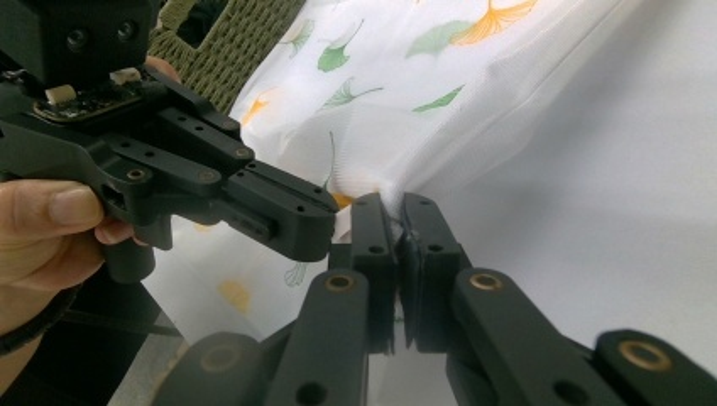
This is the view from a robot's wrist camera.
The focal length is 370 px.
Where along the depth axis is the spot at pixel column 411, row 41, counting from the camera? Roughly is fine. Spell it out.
twenty-seven centimetres

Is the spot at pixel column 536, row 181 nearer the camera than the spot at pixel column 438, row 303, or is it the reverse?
the spot at pixel column 438, row 303

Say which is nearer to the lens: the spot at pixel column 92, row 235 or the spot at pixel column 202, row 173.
the spot at pixel column 202, row 173

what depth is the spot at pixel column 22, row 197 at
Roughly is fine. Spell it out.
twelve centimetres

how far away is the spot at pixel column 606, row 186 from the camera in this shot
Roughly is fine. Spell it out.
fourteen centimetres

